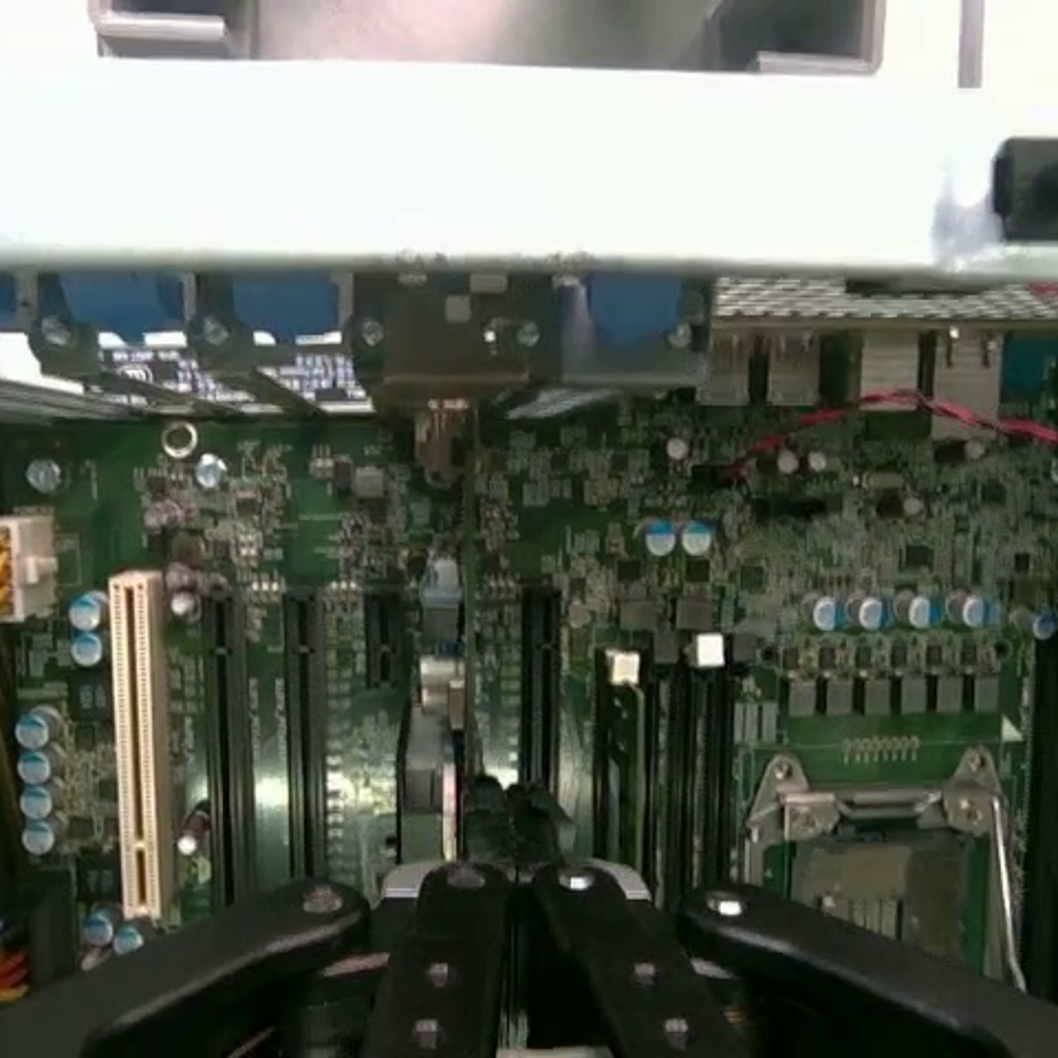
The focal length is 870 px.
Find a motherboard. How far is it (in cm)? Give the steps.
Position in the image: (746, 622)
Endpoints: (17, 632), (1039, 660)
Apparent size = √((1039 − 17)² + (660 − 632)²) = 1022 px
Actual size ≈ 27.5 cm
Depth = focal length × actual size / apparent size = 870 × 27.5 / 1022 = 23.4 cm
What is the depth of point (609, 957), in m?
0.09
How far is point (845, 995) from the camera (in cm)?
8.6
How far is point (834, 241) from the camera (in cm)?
7.5
